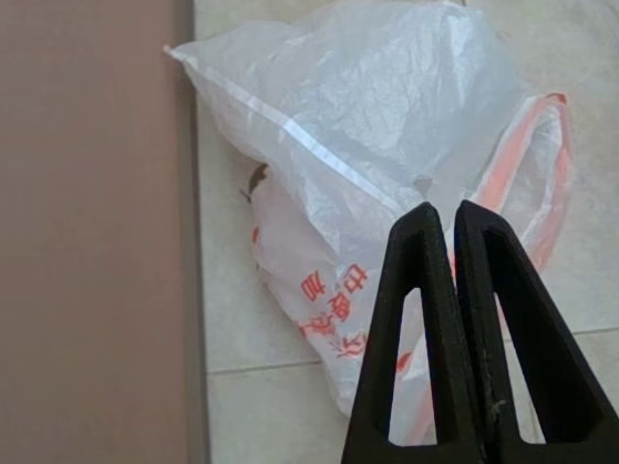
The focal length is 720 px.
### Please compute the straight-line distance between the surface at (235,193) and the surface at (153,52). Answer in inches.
roughly 6.0in

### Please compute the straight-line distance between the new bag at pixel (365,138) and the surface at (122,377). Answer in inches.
roughly 9.9in

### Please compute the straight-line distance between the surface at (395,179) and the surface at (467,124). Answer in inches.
roughly 3.4in

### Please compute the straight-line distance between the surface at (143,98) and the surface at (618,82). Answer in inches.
roughly 19.4in

